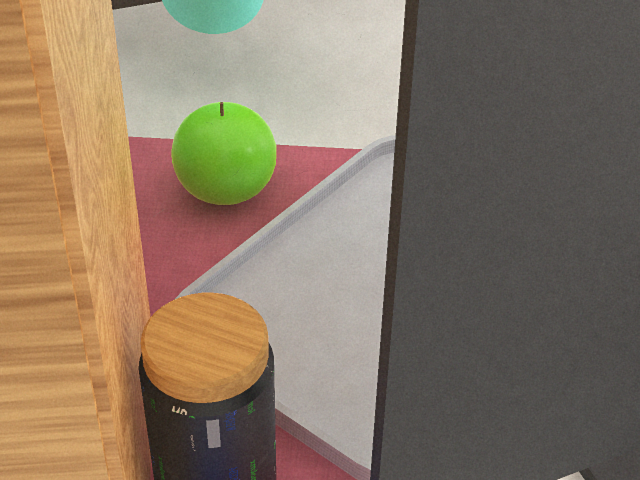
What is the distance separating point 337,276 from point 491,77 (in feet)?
1.361

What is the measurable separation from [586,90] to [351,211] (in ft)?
1.431

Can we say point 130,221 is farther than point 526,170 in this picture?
Yes

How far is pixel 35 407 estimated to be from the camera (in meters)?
0.462

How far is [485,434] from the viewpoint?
519 mm

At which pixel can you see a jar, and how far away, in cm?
(209, 390), 54.3 cm

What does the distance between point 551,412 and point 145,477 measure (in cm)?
22.7

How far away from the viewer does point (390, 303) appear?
434mm

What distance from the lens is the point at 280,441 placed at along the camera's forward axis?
0.687 m

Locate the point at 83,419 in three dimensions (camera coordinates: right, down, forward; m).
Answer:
(-0.095, 0.072, 0.470)

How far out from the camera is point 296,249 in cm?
80.0

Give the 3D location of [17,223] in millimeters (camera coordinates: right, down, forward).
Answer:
(-102, -6, 396)

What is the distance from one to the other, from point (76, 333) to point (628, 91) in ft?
0.711

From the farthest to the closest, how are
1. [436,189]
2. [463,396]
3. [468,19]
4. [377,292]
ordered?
[377,292]
[463,396]
[436,189]
[468,19]

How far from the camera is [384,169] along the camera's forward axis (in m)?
0.862

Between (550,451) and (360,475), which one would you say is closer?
(550,451)

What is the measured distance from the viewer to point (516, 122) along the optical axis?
0.395 meters

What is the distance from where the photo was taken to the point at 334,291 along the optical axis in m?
0.771
